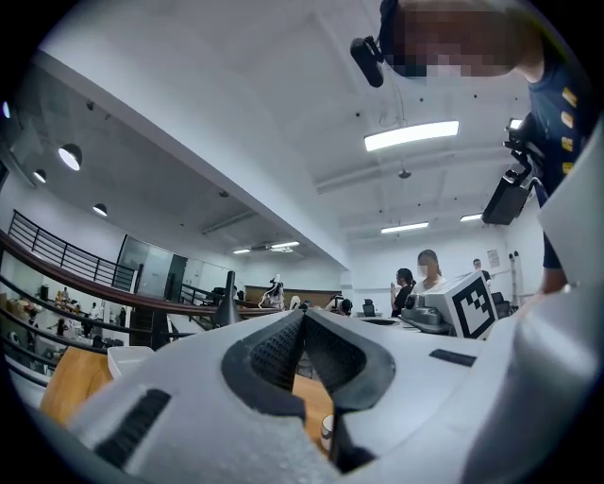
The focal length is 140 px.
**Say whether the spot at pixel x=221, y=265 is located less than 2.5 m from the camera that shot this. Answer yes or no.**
No

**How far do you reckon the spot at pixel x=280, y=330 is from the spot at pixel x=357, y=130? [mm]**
2812 mm

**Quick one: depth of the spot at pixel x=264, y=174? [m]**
1.705 m

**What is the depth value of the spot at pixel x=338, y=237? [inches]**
160.2 in

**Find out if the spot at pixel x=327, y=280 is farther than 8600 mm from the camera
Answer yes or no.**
No

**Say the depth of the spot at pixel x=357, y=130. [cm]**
192.6 cm

